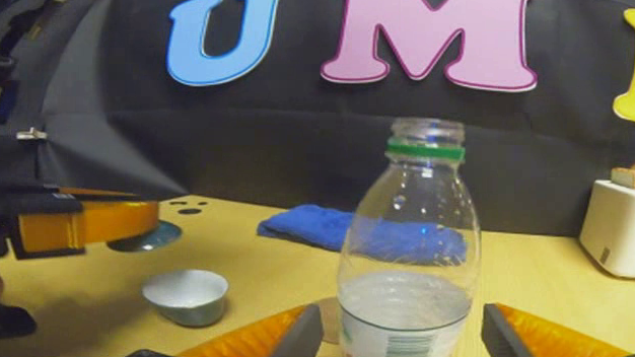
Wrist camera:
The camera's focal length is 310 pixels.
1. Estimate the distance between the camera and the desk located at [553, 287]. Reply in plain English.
The desk located at [553, 287] has a depth from the camera of 0.302 meters.
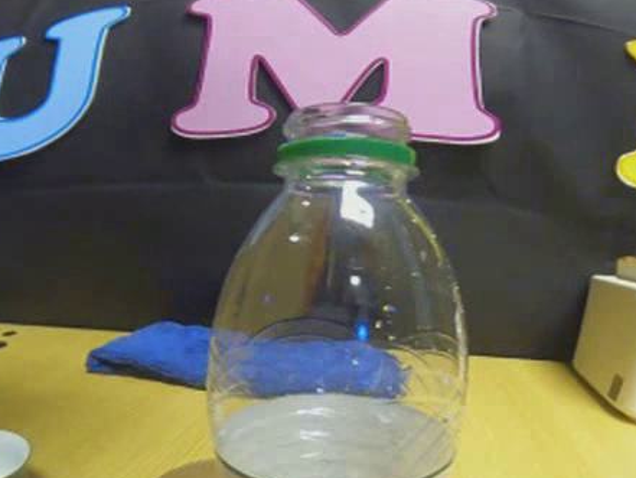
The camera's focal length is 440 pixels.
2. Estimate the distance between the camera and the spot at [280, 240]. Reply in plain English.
The spot at [280, 240] has a depth from the camera of 0.099 meters.
